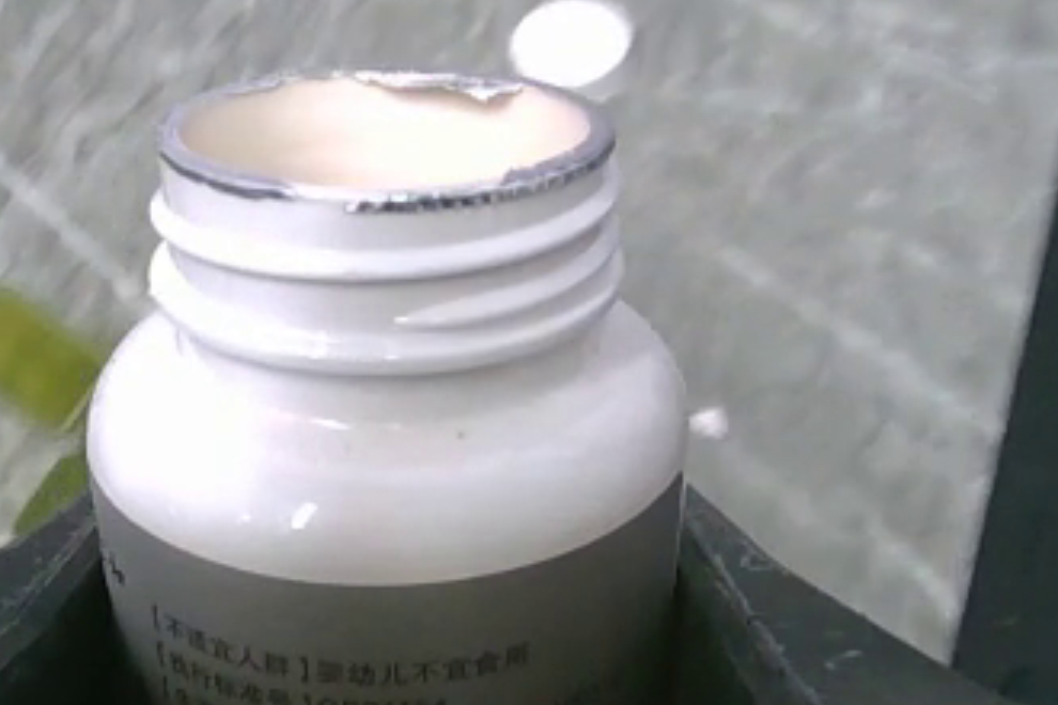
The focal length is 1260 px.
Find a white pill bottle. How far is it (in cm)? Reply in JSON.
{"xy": [389, 424], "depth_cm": 8.7}
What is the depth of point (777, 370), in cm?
34.7
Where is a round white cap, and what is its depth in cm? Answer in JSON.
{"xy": [575, 40], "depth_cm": 41.9}
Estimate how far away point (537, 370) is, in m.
0.09
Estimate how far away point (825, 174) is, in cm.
38.1
